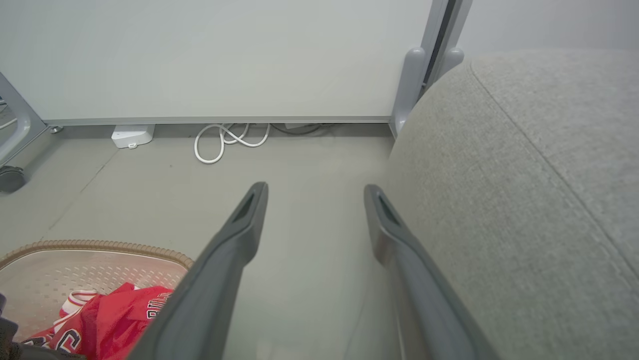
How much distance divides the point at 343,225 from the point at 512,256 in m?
0.371

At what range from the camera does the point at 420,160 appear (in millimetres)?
235

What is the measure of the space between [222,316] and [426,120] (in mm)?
241

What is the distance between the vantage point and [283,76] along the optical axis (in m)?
0.531

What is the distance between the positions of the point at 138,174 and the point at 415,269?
69.6cm

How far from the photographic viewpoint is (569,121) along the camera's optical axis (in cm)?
14.0

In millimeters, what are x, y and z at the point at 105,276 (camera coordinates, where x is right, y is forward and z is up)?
(-302, 334, -141)

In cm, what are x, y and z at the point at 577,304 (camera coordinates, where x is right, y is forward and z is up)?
(11.0, 9.6, -5.4)

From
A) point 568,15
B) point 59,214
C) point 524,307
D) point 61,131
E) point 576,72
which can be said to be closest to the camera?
point 524,307

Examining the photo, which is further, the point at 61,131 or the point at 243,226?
the point at 61,131

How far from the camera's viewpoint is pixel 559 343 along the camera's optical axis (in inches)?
3.78

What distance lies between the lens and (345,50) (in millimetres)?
490

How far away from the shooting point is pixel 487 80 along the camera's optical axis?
0.199 meters

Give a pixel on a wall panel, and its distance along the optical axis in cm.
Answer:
(224, 54), 49.7 cm

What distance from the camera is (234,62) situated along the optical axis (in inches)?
20.03

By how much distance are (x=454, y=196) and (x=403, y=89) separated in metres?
0.434

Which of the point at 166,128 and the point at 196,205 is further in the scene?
the point at 166,128

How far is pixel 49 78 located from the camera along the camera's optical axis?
1.729 feet
